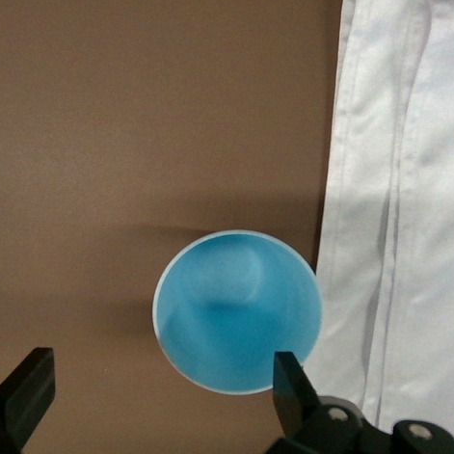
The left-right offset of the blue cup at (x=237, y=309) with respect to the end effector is 1.7 inches right.
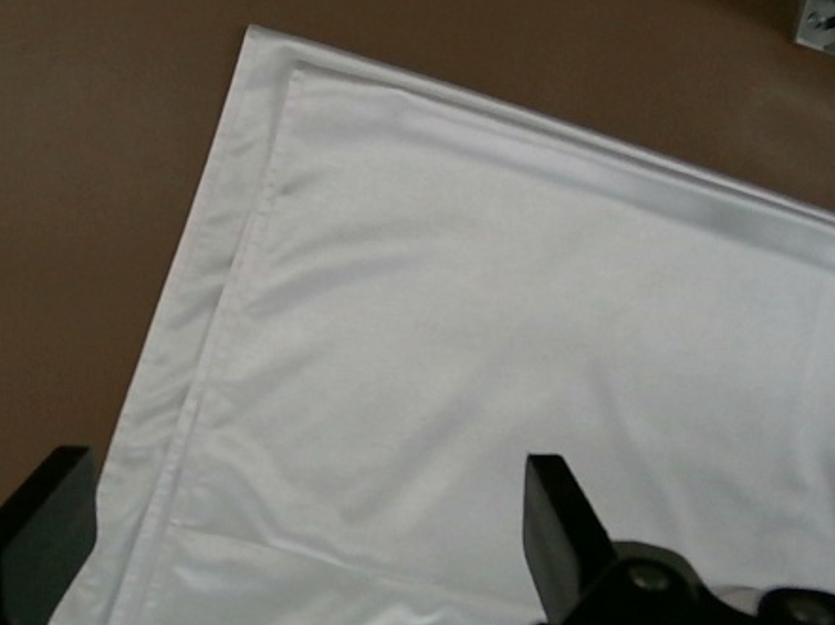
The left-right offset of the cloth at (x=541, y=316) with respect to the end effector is 5.8 inches right.
